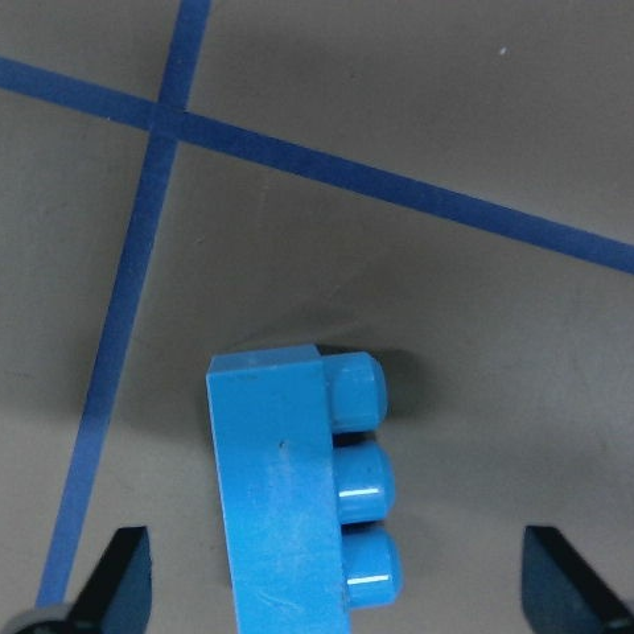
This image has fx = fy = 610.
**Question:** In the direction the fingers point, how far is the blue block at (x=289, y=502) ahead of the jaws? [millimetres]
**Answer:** 36 mm

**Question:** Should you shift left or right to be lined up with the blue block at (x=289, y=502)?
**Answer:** left

